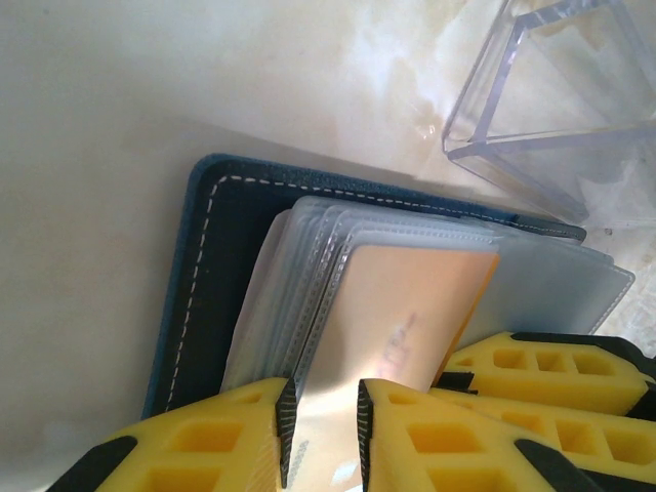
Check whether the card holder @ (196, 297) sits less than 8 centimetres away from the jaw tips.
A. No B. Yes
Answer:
B
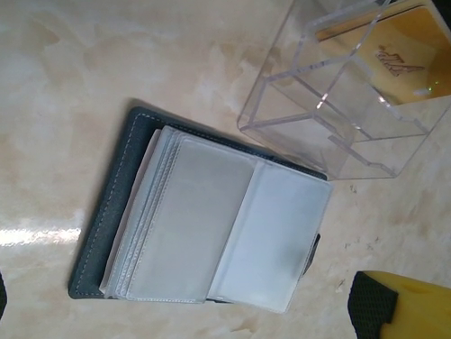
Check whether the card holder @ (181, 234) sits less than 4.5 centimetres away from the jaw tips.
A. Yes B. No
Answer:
B
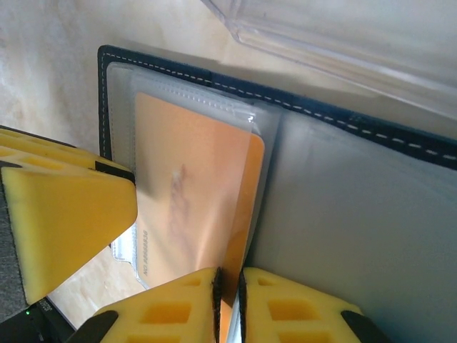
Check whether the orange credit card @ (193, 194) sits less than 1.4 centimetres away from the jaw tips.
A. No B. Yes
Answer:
A
